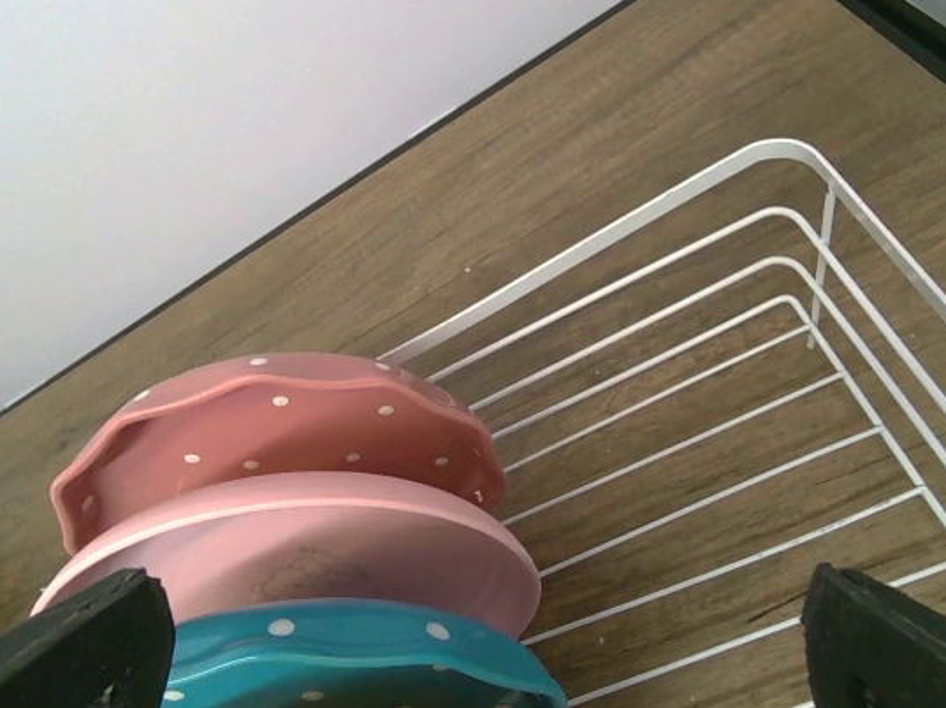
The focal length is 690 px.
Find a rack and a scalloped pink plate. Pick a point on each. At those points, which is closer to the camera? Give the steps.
Rack: at (832, 320), depth ≈ 34.9 cm
Scalloped pink plate: at (292, 411), depth ≈ 27.3 cm
Comparison: 27.3 < 34.9
Answer: scalloped pink plate
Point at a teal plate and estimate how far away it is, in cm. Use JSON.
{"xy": [289, 671], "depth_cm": 20.1}
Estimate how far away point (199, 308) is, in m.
0.635
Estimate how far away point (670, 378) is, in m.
0.377
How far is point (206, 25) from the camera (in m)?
0.512
